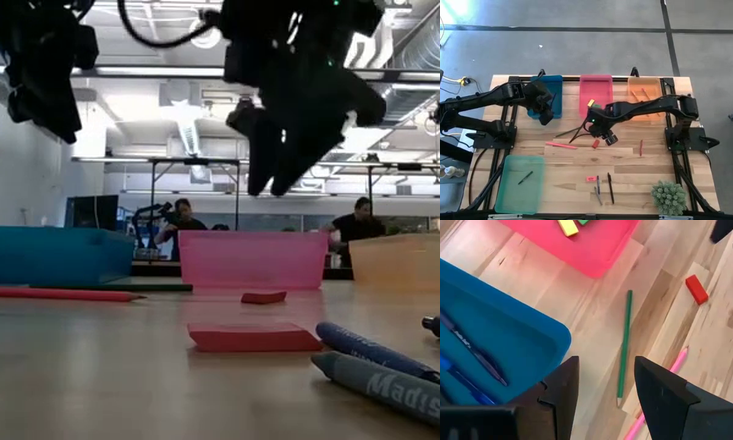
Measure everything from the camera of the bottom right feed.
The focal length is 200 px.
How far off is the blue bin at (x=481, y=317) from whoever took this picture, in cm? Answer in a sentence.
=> In this image, the depth of the blue bin at (x=481, y=317) is roughly 26.5 cm.
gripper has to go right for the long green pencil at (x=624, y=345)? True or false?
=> true
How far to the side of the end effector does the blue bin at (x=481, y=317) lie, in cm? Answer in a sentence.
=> The side-to-side move that centers the gripper on the blue bin at (x=481, y=317) is 16.0 cm left.
